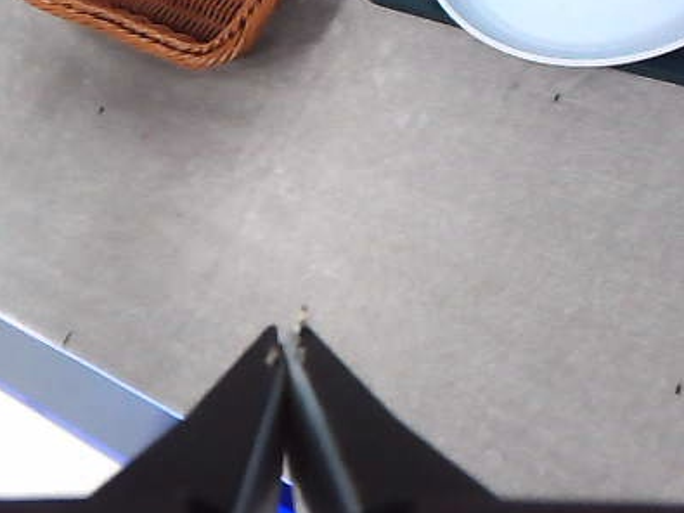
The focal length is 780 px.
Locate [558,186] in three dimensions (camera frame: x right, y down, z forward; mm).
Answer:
(117, -39, 433)

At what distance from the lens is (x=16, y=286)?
0.51 m

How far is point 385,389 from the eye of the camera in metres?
0.43

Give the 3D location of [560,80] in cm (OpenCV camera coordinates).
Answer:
(12.3, -10.0, 44.7)

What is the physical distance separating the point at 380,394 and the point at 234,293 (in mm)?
106

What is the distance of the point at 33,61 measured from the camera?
0.55m

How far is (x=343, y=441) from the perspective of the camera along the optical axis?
0.304 feet

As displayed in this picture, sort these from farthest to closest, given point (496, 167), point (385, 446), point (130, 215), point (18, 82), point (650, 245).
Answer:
point (18, 82) → point (130, 215) → point (496, 167) → point (650, 245) → point (385, 446)

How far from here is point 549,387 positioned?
409 mm

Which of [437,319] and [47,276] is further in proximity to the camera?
[47,276]

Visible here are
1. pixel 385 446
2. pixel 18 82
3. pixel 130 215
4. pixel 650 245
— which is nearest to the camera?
pixel 385 446

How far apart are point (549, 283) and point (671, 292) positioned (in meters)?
0.06

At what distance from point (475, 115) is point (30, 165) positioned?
0.30 m

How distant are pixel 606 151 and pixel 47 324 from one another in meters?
0.35

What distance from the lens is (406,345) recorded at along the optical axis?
43.2 centimetres

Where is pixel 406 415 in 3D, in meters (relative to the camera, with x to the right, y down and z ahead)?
(0.033, 0.083, 0.424)

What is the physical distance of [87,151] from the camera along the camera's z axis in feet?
1.71

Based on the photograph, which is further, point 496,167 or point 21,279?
point 21,279

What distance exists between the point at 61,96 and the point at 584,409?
1.292 feet

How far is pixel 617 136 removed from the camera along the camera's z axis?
1.414 feet

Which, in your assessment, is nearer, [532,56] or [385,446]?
[385,446]

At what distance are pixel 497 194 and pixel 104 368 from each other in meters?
0.26

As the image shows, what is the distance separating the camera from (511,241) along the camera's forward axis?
1.415 ft
